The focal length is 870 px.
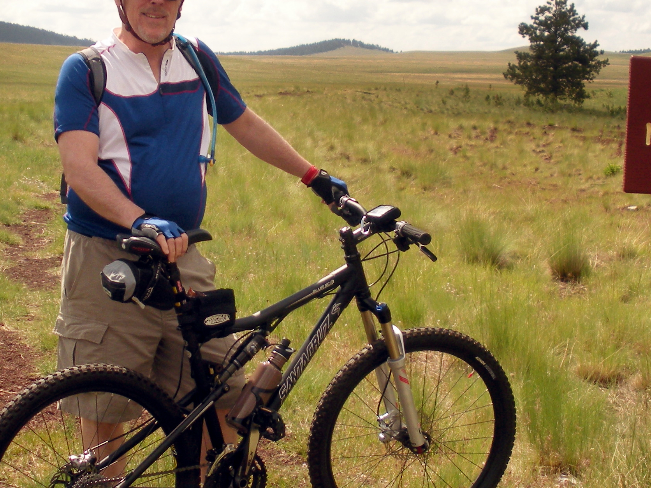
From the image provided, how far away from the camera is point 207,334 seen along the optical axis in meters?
3.11

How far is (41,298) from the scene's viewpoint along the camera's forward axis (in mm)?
7391

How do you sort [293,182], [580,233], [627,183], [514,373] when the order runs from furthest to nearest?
1. [293,182]
2. [580,233]
3. [514,373]
4. [627,183]

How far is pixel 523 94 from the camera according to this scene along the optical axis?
5929 cm

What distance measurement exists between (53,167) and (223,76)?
1386 cm

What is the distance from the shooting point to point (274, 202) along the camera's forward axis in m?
12.5

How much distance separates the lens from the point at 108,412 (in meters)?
3.05

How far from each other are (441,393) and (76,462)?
158 cm

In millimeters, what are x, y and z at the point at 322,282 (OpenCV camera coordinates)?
(-12, 150, 3398)

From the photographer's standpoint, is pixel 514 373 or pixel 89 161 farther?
pixel 514 373

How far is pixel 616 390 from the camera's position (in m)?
5.83

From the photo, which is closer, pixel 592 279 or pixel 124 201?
pixel 124 201

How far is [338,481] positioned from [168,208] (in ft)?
4.71

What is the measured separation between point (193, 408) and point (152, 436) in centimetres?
105

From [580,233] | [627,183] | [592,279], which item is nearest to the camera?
[627,183]

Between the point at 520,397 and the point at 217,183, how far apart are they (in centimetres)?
984

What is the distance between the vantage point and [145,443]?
4.05 metres

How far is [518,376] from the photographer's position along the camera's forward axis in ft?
18.0

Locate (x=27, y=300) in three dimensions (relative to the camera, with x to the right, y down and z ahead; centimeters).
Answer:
(-249, 47, 730)

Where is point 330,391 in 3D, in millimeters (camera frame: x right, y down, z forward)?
(20, 570, 3377)

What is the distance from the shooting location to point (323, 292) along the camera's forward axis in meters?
3.41

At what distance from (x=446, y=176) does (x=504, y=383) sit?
14345 millimetres

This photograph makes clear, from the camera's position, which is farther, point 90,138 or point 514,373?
point 514,373
